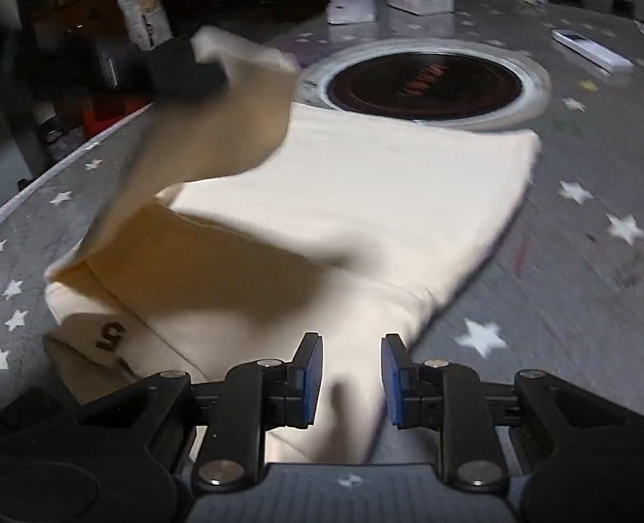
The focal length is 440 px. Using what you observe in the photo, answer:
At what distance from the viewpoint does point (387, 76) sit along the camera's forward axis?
20.12 inches

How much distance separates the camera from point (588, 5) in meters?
3.312

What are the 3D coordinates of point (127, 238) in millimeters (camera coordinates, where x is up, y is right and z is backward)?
(16, -144, -302)

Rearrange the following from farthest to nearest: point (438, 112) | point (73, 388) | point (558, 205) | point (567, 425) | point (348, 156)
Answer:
point (438, 112)
point (348, 156)
point (558, 205)
point (73, 388)
point (567, 425)

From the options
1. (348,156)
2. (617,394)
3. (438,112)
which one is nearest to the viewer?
(617,394)

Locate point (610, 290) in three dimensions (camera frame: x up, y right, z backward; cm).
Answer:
(-2.0, 17.3, -22.3)

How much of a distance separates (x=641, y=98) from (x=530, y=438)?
0.533 m

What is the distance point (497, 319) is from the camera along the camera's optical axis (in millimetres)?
226

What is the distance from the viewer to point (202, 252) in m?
0.285

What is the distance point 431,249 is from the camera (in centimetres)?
26.3

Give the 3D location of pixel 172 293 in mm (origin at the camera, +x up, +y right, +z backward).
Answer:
(-21, -93, -261)

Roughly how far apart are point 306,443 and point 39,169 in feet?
6.779

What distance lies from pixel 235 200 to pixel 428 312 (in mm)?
180

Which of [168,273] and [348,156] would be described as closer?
[168,273]

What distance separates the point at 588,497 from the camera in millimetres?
42

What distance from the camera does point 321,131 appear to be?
1.302 feet

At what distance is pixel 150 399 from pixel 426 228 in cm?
22.9

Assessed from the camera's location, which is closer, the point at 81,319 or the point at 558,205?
the point at 81,319

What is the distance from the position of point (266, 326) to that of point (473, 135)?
243 millimetres

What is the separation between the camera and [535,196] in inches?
11.66

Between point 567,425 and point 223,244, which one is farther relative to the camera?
point 223,244

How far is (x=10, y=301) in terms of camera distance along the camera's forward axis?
297mm

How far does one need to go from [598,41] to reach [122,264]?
30.11 inches
